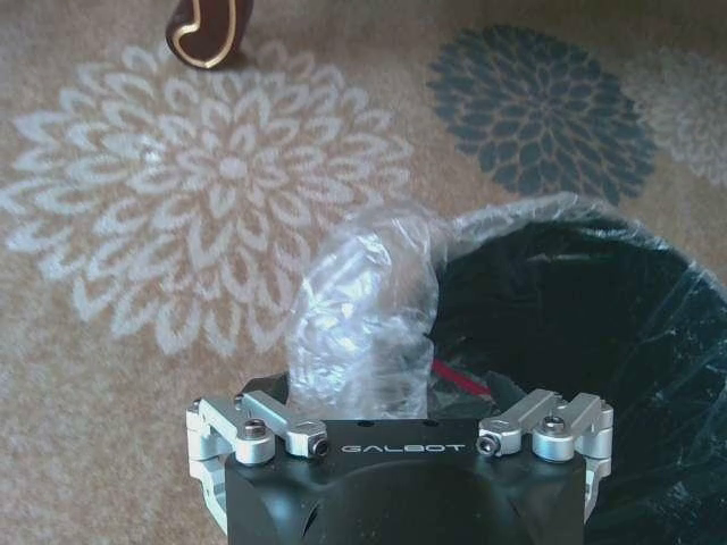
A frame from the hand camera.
> How far away from the viewer does point (471,110) sit? In inches, please. Return JSON.
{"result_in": 25.4}
> I need to know: is point (335,57) over 10 inches from the camera? Return JSON.
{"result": true}
> Say the depth of point (191,193). In inches, please. Return JSON.
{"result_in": 19.4}
> Which is the far one, point (343,203) or point (82,281)? Return JSON.
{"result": "point (343,203)"}
> Point (41,497) — depth? In inches, please. Return JSON.
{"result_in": 13.9}
> What depth does the camera see point (64,227) at? In inches, please. Return JSON.
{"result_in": 17.5}
> How far is point (471,110) to point (191,193)? In inches, please. Return JSON.
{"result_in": 16.0}
> Not the pixel distance, the real one: how far is point (82,281) from point (41,497)? In inches, please. Return JSON.
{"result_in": 7.4}
